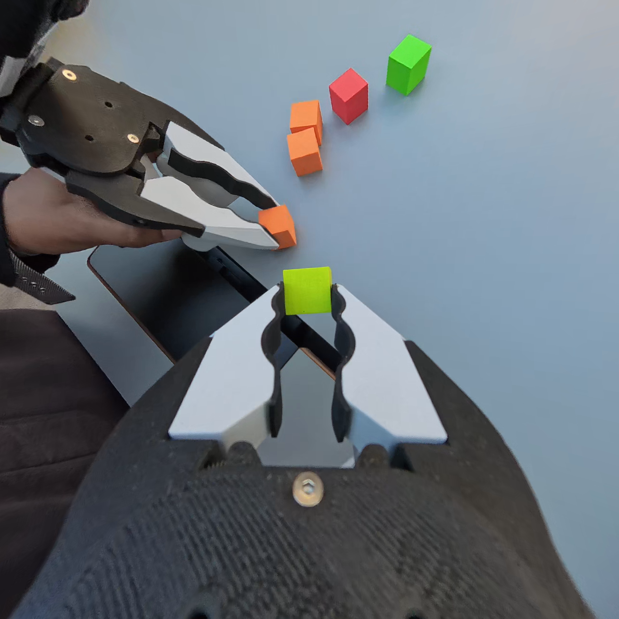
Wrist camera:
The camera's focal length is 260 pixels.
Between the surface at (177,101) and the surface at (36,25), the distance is 25 centimetres.
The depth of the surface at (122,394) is 26 centimetres.
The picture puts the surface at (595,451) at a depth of 18 centimetres.
